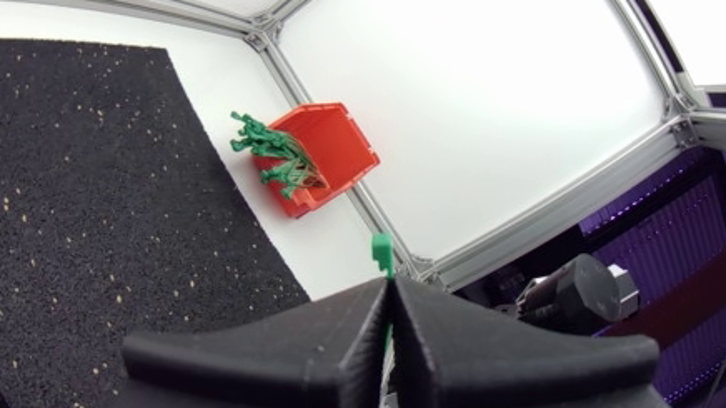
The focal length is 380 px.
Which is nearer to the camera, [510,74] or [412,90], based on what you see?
[510,74]

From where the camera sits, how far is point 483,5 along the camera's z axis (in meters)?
0.697

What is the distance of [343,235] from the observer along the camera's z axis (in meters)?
0.731

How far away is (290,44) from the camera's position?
0.836 metres

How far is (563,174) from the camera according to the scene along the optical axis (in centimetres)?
74.3

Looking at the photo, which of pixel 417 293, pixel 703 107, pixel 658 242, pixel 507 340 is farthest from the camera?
pixel 658 242

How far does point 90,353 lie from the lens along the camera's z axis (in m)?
0.223

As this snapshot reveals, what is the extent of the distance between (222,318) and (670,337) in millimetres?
2557

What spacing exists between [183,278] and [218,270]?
5.4 centimetres

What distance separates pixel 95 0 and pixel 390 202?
0.719 meters

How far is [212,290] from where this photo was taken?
14.88 inches

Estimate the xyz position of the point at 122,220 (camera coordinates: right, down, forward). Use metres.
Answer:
(-0.236, 0.020, 0.317)

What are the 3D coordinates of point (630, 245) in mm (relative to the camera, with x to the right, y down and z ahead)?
(1825, 317, 2118)

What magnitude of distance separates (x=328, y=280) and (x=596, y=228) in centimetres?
244.9

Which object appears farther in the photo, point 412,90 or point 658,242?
point 658,242

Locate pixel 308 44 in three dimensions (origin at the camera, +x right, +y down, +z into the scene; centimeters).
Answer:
(-13.1, -37.2, 82.4)

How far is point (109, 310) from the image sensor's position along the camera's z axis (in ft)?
0.850

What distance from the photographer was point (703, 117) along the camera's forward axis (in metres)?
0.506

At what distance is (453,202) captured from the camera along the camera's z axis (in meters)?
0.827

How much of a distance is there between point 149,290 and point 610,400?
36.2cm

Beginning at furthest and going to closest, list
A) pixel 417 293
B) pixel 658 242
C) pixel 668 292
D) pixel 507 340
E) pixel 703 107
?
pixel 658 242
pixel 668 292
pixel 703 107
pixel 417 293
pixel 507 340

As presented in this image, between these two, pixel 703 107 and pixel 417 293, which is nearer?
pixel 417 293

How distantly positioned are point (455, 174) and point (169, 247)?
619mm
